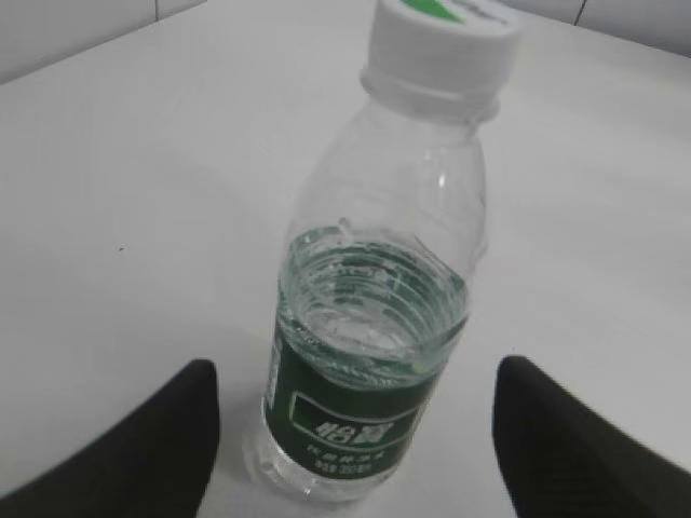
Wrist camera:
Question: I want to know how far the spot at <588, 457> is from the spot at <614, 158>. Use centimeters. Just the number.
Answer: 44.4

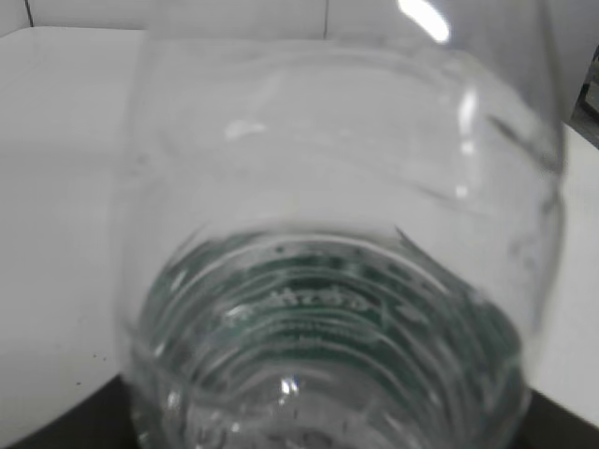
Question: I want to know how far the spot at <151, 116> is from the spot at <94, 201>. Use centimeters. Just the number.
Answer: 12.5

